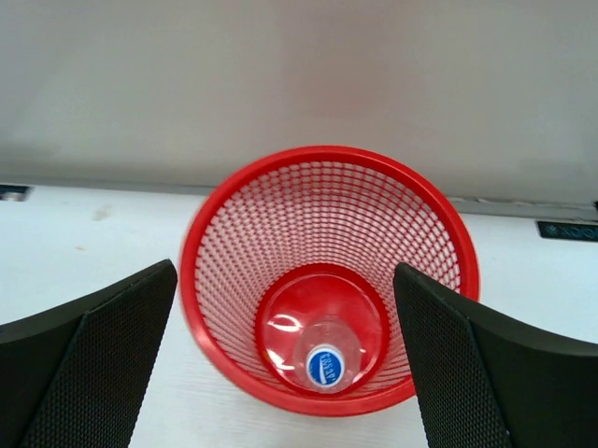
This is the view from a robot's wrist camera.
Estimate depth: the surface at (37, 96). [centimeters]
51.6 centimeters

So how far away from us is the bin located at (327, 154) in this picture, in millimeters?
380 millimeters

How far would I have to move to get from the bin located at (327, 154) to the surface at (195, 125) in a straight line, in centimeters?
24.7 centimeters

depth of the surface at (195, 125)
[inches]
21.0 inches

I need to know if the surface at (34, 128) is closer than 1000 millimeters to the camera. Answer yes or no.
yes

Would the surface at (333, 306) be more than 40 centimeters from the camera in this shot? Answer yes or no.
yes

